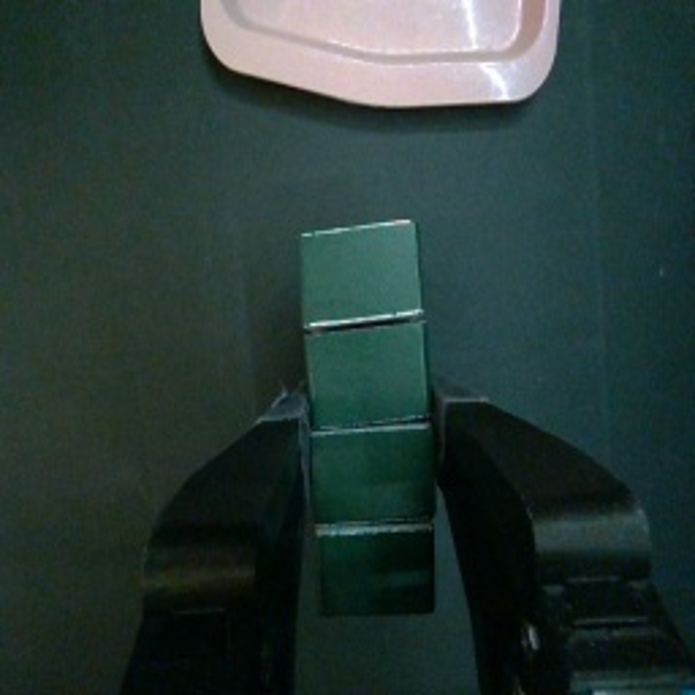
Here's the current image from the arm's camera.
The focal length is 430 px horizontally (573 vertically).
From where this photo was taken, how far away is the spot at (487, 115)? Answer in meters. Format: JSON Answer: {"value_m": 0.187}
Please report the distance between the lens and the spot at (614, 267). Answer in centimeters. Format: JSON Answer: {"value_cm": 19.0}
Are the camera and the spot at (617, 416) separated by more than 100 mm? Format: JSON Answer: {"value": true}
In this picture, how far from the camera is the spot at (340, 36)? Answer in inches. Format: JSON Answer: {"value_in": 7.1}
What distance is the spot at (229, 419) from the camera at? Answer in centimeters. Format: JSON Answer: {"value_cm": 18.0}
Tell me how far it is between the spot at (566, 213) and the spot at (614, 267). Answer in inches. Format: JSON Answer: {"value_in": 1.1}
